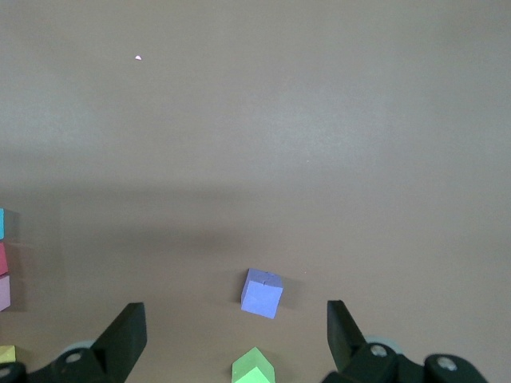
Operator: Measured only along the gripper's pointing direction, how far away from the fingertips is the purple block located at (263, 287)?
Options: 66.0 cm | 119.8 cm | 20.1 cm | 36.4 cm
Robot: 36.4 cm
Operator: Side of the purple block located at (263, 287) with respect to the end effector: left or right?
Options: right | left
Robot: right
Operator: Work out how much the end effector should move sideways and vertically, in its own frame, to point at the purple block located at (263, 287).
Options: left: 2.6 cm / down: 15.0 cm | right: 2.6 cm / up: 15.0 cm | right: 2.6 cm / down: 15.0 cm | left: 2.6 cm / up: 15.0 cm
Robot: right: 2.6 cm / down: 15.0 cm
